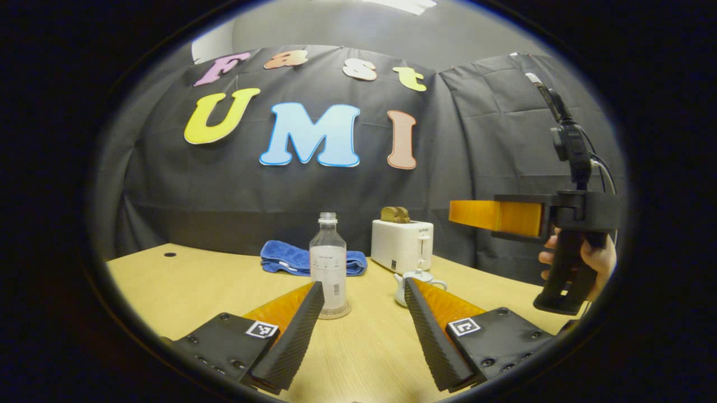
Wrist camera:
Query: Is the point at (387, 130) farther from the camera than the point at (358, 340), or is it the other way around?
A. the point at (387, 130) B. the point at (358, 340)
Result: A. the point at (387, 130)
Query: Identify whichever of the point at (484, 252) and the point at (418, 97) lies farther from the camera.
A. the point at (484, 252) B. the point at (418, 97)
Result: B. the point at (418, 97)
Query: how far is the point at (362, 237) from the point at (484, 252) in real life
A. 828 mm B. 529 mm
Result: B. 529 mm
